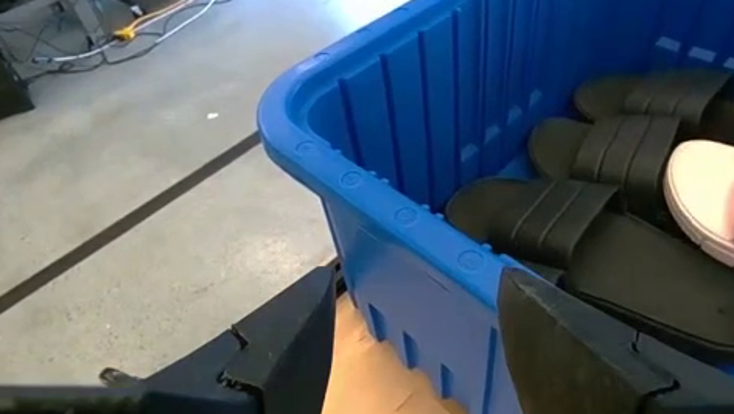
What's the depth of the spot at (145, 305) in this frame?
roughly 1.444 meters

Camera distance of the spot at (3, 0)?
roughly 2.503 meters

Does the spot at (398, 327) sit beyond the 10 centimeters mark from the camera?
yes

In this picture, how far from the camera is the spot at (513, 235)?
roughly 0.354 meters

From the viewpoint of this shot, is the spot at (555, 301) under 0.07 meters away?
no

